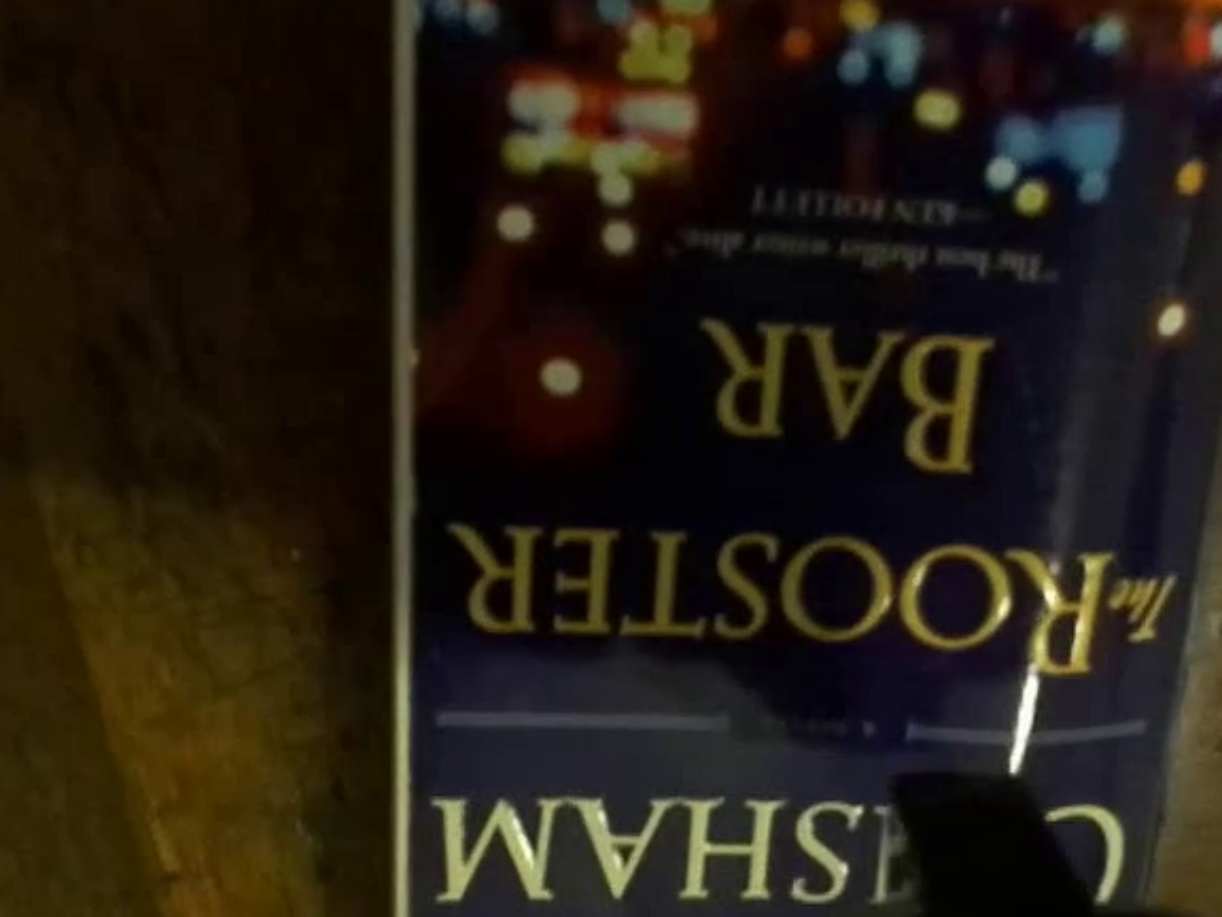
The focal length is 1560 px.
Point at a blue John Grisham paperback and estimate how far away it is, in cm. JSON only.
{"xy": [847, 147], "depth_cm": 17.2}
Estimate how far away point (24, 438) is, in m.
0.198
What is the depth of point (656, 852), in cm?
19.8
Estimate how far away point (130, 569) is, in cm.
20.6
